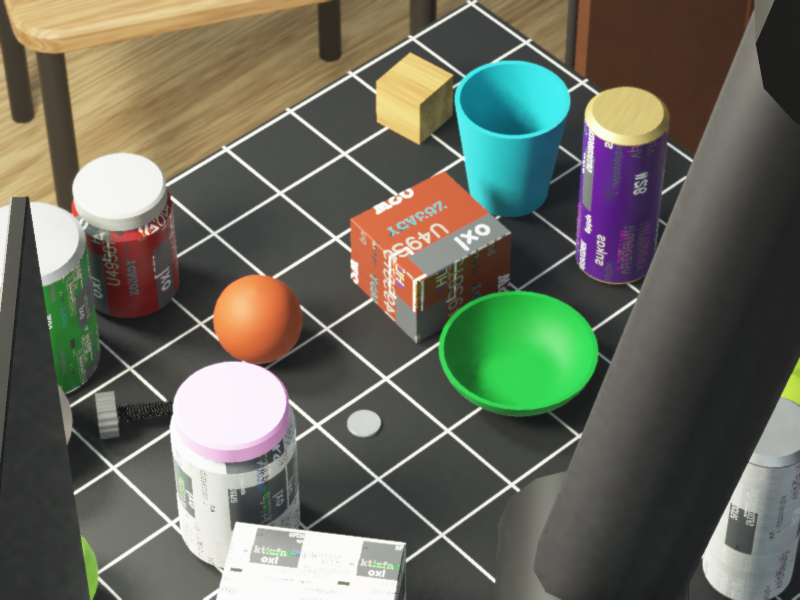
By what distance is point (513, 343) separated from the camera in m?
1.63

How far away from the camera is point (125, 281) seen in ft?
5.33

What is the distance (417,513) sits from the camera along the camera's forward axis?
1545 millimetres

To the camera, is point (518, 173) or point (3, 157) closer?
point (518, 173)

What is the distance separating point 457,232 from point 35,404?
1.913 feet

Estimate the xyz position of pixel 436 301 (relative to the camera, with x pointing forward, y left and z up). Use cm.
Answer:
(162.4, -2.3, -0.1)

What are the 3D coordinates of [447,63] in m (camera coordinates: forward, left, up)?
(1.825, -0.034, 0.170)

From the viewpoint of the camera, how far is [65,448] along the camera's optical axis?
1.20m

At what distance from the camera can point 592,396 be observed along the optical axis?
5.280 feet

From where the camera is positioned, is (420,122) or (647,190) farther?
(420,122)

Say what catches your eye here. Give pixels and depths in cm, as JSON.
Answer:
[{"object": "block", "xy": [414, 98], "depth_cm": 174.3}, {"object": "cup", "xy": [511, 110], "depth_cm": 172.3}]

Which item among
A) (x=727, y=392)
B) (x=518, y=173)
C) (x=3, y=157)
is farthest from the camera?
(x=3, y=157)

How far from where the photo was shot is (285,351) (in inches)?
63.31

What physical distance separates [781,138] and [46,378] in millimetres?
339

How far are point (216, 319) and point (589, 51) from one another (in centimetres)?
93.8

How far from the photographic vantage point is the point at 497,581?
1390 millimetres

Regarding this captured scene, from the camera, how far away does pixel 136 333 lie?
5.402 ft

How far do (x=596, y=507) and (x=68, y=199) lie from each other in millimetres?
1410
